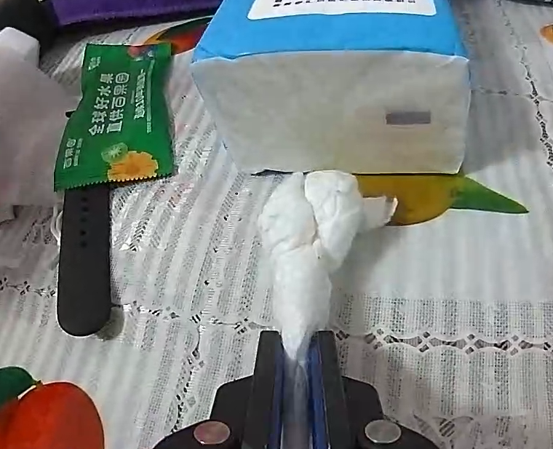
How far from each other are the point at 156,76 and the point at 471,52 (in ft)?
0.556

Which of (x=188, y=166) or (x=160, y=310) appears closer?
(x=160, y=310)

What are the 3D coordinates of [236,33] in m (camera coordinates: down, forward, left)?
(-0.064, 0.139, 0.014)

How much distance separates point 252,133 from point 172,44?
0.470ft

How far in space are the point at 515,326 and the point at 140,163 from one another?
0.515 ft

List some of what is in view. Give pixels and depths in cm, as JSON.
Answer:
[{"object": "blue tissue pack", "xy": [345, 49], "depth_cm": 12.4}, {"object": "twisted white tissue wad", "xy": [309, 238], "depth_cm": 13.2}]

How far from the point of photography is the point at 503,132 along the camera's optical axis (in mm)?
166

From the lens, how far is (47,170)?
0.192m

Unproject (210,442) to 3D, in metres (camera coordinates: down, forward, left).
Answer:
(0.038, 0.071, 0.012)

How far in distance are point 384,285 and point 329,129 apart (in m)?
0.056

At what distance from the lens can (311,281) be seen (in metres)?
0.127

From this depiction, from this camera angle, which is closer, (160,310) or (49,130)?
(160,310)

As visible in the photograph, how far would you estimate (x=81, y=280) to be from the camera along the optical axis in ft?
0.502

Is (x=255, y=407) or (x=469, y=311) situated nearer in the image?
(x=255, y=407)

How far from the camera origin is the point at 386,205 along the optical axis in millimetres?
147

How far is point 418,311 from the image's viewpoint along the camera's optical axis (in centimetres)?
12.8

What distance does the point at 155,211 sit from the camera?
0.570ft

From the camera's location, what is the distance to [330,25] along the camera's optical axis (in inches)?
5.14
